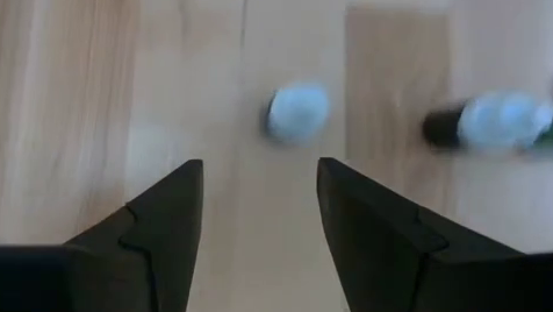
For a two-finger grasp, how wide is the small bottle located at (x=501, y=120)? Measure in millimeters.
Answer:
19 mm.
Before I go further, how long is the small bottle located at (x=501, y=120)?
a. 45 mm
b. 22 mm
c. 94 mm
d. 11 mm
Answer:
a
Let me know the depth of the small bottle located at (x=501, y=120).
a. 66 mm
b. 216 mm
c. 119 mm
Answer:
c
